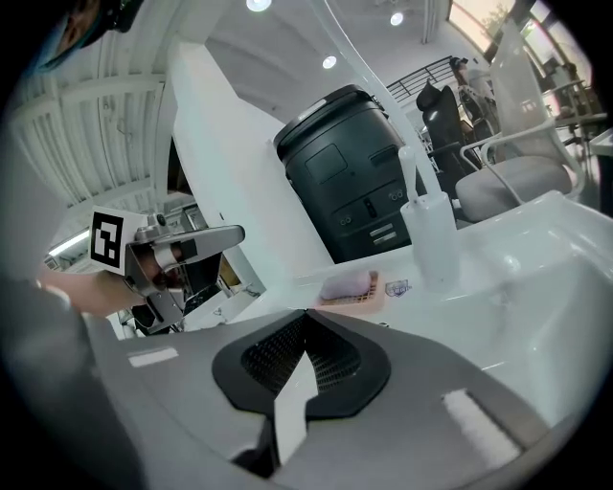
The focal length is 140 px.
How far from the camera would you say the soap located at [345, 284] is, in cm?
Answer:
The soap located at [345, 284] sits about 23.6 centimetres away.
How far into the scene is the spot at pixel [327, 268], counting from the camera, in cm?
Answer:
34.9 centimetres from the camera.
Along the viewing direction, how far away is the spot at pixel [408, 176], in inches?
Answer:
Depth: 4.1 inches.
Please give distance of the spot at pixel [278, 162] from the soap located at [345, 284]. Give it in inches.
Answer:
23.3 inches or so.
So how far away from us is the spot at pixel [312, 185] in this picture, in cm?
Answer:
Roughly 61.8 centimetres.
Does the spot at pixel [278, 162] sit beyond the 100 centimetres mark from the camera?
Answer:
nope
